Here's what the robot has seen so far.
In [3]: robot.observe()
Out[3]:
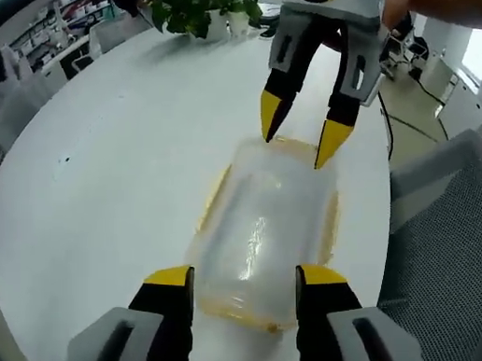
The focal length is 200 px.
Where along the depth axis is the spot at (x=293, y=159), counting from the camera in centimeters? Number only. 28.1
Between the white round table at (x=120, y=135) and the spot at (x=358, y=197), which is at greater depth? white round table at (x=120, y=135)
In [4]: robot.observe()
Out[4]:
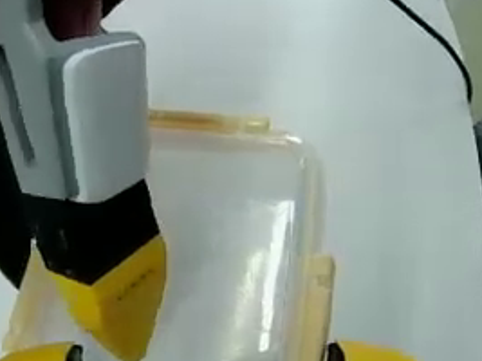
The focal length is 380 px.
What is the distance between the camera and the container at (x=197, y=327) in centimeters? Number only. 19.3
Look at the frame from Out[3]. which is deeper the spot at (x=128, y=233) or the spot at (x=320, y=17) spot at (x=128, y=233)
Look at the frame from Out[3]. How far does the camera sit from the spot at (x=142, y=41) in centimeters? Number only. 67.8
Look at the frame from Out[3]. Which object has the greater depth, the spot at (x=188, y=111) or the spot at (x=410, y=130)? spot at (x=410, y=130)
